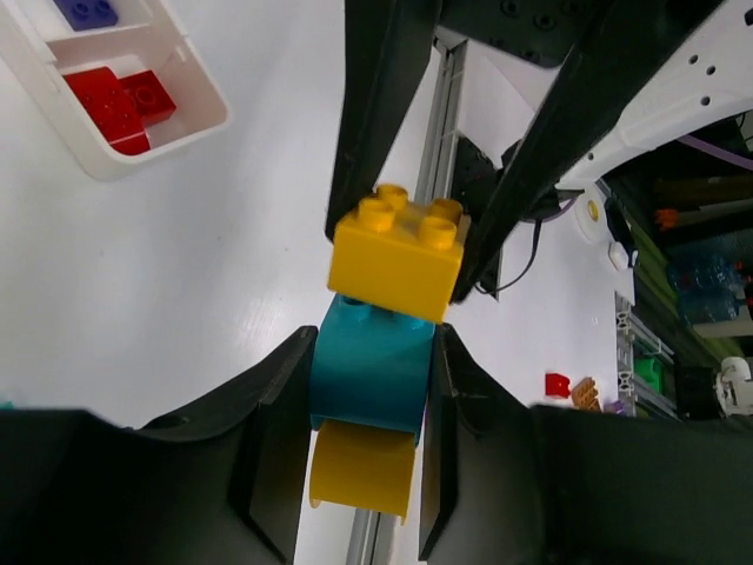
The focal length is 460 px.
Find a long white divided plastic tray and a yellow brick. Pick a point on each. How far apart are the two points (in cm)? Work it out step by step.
Long white divided plastic tray: at (42, 50), depth ≈ 25.9 cm
Yellow brick: at (398, 247), depth ≈ 11.4 cm
Offset in the image plane ≈ 23.0 cm
Depth offset = 25.9 - 11.4 = 14.5 cm
Total distance = √(offset in the image plane² + depth offset²) = √(23.0² + 14.5²) = 27.2 cm
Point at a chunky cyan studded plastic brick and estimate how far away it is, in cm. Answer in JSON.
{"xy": [372, 353], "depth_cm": 12.4}
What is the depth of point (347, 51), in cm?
10.4
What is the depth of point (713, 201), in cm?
345.2
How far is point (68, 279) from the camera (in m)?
0.296
